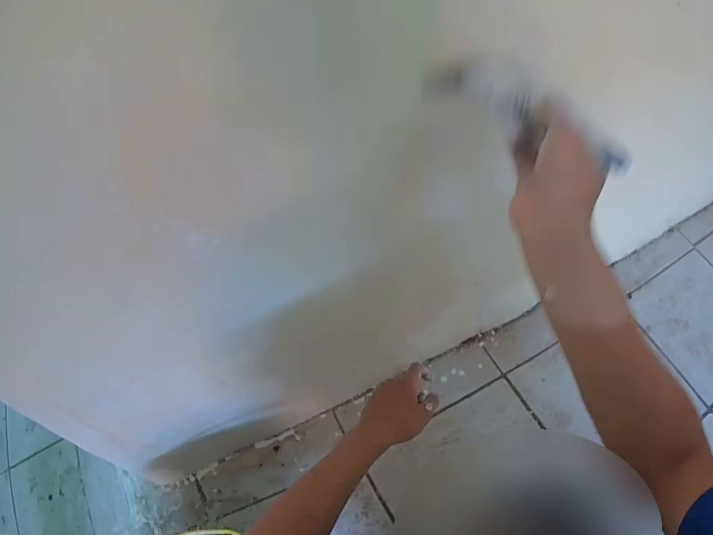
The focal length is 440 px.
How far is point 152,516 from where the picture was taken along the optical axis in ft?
2.221

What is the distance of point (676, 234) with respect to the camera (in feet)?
2.868

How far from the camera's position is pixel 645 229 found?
82.2 cm

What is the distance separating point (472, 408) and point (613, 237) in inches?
18.46

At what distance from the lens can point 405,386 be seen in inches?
20.25

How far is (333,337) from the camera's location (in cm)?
62.3

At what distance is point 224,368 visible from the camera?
0.570 metres

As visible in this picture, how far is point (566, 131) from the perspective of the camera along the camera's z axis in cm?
26.8

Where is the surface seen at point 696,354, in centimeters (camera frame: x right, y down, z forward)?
(68.0, 18.1, 67.0)

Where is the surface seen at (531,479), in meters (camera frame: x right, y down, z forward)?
(0.218, 0.281, 0.487)

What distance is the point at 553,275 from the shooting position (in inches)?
10.68

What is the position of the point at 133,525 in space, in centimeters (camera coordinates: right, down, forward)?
(-47.1, 48.4, 66.4)

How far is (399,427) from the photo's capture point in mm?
445
